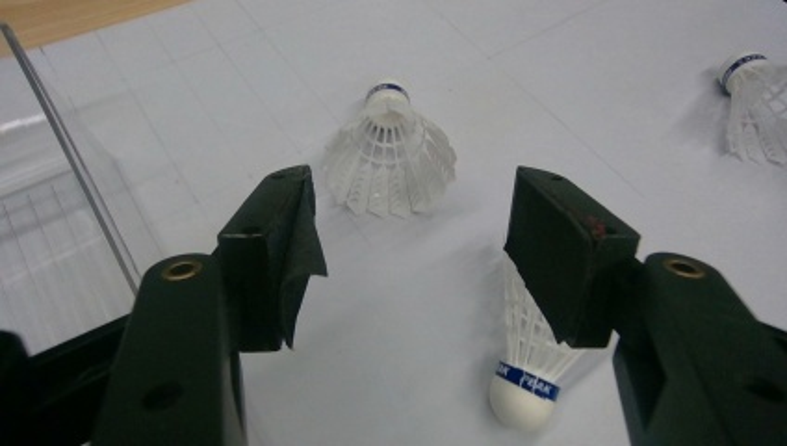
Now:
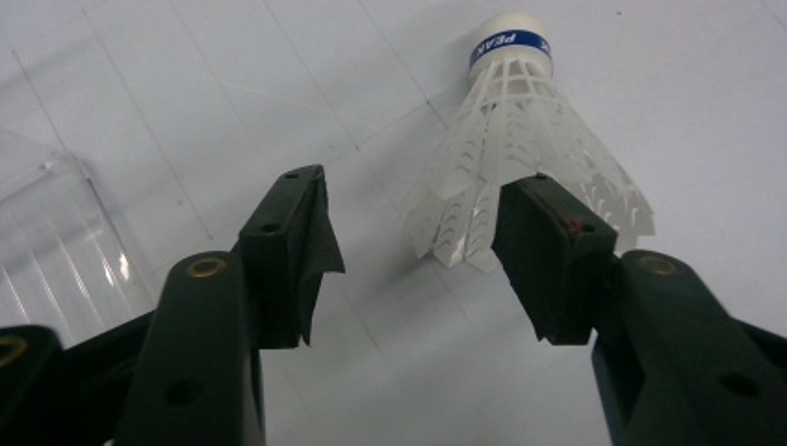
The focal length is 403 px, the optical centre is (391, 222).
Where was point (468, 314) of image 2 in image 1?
[371, 242]
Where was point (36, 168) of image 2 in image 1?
[75, 158]
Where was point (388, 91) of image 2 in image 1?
[319, 124]
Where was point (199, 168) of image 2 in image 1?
[193, 162]
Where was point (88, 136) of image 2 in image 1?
[115, 144]
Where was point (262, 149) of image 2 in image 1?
[237, 152]
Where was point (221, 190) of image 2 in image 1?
[207, 174]
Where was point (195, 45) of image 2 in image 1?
[196, 98]
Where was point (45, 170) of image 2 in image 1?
[80, 162]
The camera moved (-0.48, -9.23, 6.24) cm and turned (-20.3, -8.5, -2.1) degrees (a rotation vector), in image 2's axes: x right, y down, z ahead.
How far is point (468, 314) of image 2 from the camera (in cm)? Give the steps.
In image 1: (371, 242)
Lens distortion: small
Corrected for the turn = (371, 242) rotated by (20.3, 8.5, 2.1) degrees = (434, 95)
Shift in y = 95 - 314 = -219 px
Pixels from centre = 95 - 222 = -127 px
Depth = (focal length * move down - pixels from centre * move ahead) / shift = (403 * (-9.23) - (-127) * 6.24) / (-219) = (-3719.69 - (-792.48)) / (-219) = -2927.21 / (-219) = 13.4 cm
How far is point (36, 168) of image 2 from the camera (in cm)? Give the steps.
In image 1: (75, 158)
Lens distortion: small
Corrected for the turn = (75, 158) rotated by (20.3, 8.5, 2.1) degrees = (135, 0)
Shift in y = 0 - 168 = -168 px
Pixels from centre = 0 - 222 = -222 px
Depth = (focal length * move down - pixels from centre * move ahead) / shift = (403 * (-9.23) - (-222) * 6.24) / (-168) = (-3719.69 - (-1385.28)) / (-168) = -2334.41 / (-168) = 13.9 cm
